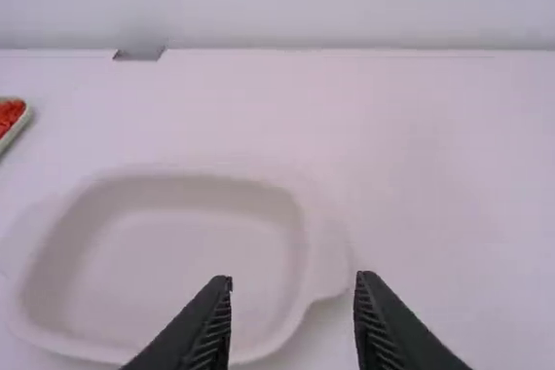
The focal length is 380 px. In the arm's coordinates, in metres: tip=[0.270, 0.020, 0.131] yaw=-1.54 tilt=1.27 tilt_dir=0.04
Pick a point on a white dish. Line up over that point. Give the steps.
White dish: at (124, 251)
Spot straight below the gripper: below the image
Gap right in the image ≈ -0.137 m
Gap up in the image ≈ 0.118 m
Image right, in the arm's axes = (cos(yaw), sin(yaw)) = (cos(-1.54), sin(-1.54)) = (0.031, -1.000)
Image up, in the arm's axes = (-sin(yaw), cos(yaw)) = (1.000, 0.031)
Move = gap right × image right + gap up × image up = -0.137 × (0.031, -1.000) + 0.118 × (1.000, 0.031) = (0.114, 0.141) m
Target = tip + move = (0.270, 0.020) + (0.114, 0.141) = (0.384, 0.161) m
Distance to move = √(0.114² + 0.141²) = 0.181 m
Lined up to begin with (within 0.02 m)? 0.181 ≥ 0.02, so no
